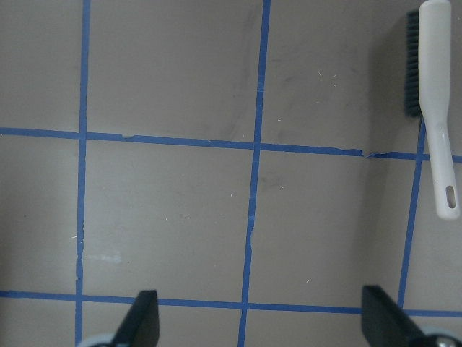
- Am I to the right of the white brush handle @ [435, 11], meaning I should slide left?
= no
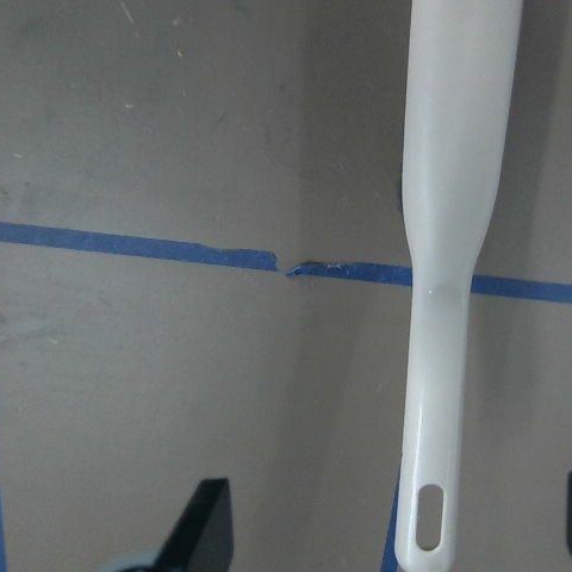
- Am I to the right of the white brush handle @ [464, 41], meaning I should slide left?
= no
